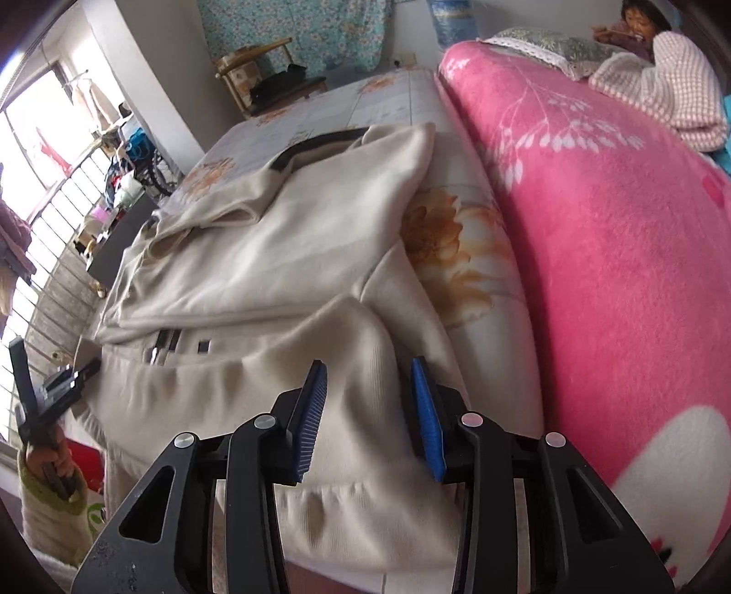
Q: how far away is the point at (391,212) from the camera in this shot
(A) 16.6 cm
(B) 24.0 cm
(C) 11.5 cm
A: A
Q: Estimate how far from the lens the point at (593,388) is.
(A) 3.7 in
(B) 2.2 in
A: A
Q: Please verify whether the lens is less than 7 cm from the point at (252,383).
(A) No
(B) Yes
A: A
